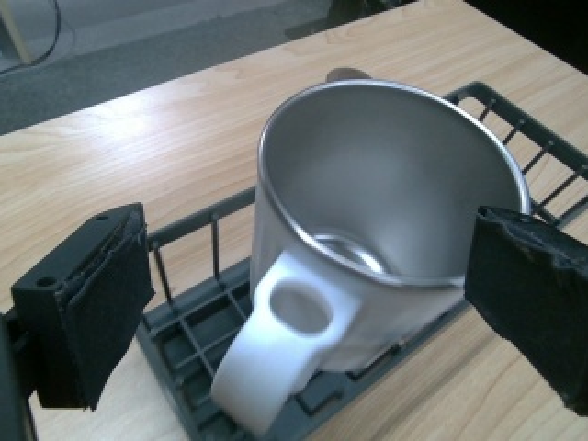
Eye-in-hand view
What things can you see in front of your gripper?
A mug, a dark basket, a table
Depth to pixel [513, 113], please.
23 centimeters
What is the distance between pixel [245, 232] and the steel mug @ [379, 228], measured point to point?
12 centimeters
Along the camera's optical axis, how much farther is pixel [50, 68] than pixel [324, 350]?
120 centimeters
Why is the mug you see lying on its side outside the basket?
It isn't; it's in the basket, open end up.
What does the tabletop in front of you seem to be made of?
Light wood or wood laminate
